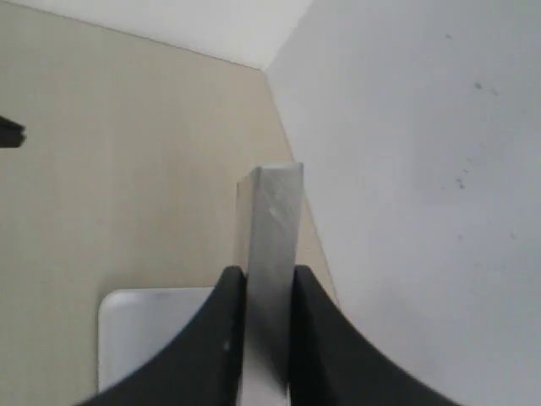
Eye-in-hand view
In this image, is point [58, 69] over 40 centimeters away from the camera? yep
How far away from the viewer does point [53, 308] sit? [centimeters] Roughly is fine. Roughly 54 centimeters from the viewpoint.
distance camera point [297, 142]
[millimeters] Roughly 936 millimeters.
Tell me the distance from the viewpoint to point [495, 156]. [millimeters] Approximately 555 millimeters.
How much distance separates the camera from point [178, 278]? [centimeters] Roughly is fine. Around 65 centimeters.
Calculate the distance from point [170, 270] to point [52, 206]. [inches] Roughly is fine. Close to 8 inches.
